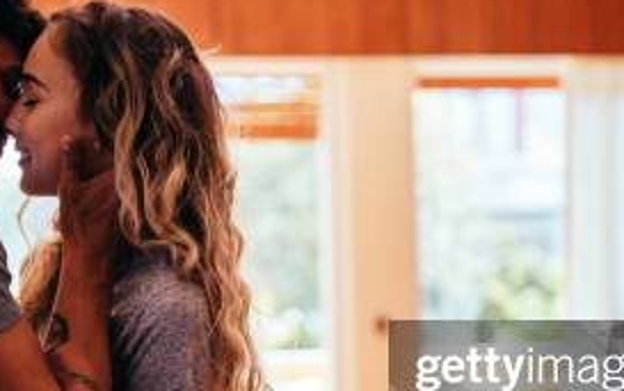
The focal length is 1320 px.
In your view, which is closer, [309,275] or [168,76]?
[168,76]

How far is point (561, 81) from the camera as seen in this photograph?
6.02 m

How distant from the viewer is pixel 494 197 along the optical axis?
6.47 m

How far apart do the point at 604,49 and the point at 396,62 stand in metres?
0.86

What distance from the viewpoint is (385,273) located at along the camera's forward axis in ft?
18.1

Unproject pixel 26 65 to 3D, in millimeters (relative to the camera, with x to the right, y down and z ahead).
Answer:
(-309, -141, 1428)

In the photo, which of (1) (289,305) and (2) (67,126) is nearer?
(2) (67,126)

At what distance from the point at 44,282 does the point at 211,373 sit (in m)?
0.33

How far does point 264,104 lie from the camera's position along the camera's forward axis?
6003 millimetres

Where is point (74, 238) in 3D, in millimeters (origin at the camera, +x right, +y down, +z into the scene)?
(-251, 46, 1389)

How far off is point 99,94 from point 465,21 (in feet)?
13.5

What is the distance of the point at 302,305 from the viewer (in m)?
6.58

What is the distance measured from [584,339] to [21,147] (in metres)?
0.92

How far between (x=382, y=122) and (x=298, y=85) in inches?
23.5

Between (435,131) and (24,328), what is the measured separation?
17.5 ft

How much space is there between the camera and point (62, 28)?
143cm

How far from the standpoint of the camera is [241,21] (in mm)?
5197

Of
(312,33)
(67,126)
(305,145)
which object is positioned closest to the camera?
(67,126)

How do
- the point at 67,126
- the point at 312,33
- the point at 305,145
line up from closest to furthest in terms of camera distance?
1. the point at 67,126
2. the point at 312,33
3. the point at 305,145

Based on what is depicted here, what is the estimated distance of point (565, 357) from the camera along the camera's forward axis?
1.95m

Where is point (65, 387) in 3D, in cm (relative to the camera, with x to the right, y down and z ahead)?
(-23, 18, 123)

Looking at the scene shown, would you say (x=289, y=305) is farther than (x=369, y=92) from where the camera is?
Yes

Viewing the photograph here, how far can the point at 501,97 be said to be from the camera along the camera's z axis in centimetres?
633
